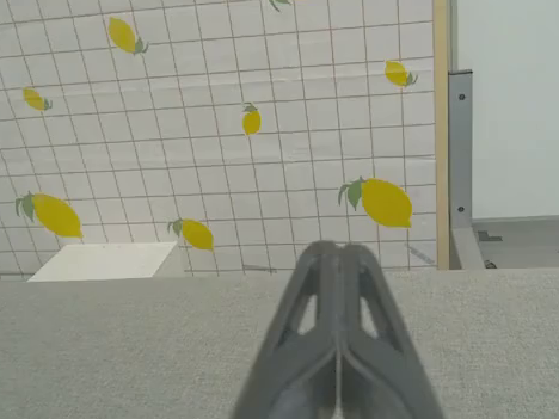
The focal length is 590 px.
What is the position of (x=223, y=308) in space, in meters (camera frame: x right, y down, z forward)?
(-0.041, 0.076, 0.456)

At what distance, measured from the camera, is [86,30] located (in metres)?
0.95

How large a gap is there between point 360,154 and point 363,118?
6.0 centimetres

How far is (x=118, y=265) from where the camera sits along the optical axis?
1.04 m

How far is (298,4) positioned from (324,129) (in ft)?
0.64

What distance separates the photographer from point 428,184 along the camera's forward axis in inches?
37.42

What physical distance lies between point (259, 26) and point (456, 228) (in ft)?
1.75

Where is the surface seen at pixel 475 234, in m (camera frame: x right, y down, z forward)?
(0.405, 0.052, 1.187)

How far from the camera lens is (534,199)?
3.670ft

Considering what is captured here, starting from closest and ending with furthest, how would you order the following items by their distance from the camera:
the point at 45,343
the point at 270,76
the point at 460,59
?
the point at 45,343, the point at 270,76, the point at 460,59

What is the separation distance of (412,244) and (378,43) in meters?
0.34

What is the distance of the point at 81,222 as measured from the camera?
3.660ft

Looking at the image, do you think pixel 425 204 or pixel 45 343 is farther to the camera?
pixel 425 204

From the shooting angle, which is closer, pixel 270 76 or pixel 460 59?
pixel 270 76

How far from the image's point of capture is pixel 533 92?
103.4cm

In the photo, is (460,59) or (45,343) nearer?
(45,343)

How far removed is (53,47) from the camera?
97.1 cm

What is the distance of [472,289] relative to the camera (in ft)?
1.42

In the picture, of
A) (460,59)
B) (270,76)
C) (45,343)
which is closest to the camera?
(45,343)

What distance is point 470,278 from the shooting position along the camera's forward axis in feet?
1.49

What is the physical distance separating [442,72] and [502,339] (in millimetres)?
593

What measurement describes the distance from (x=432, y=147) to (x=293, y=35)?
27.9 cm

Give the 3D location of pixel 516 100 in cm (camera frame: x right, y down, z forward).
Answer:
(43.3, -19.8, 104.6)
